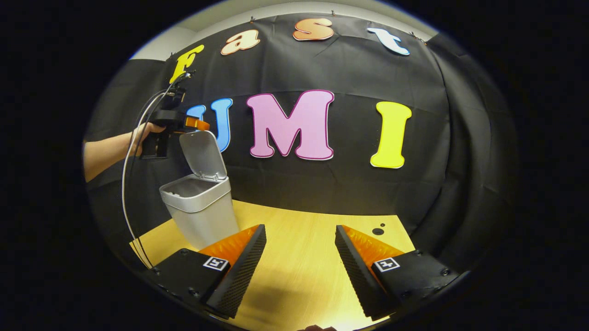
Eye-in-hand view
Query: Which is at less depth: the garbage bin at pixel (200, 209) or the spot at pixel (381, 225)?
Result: The garbage bin at pixel (200, 209).
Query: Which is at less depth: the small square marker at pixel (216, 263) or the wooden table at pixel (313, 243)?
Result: The small square marker.
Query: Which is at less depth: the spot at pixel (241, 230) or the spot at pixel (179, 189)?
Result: The spot at pixel (179, 189).
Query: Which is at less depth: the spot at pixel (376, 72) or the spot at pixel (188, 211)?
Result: The spot at pixel (188, 211).
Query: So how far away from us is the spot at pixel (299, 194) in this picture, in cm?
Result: 69.7 centimetres.
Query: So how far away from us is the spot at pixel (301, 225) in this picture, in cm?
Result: 63.4 centimetres.
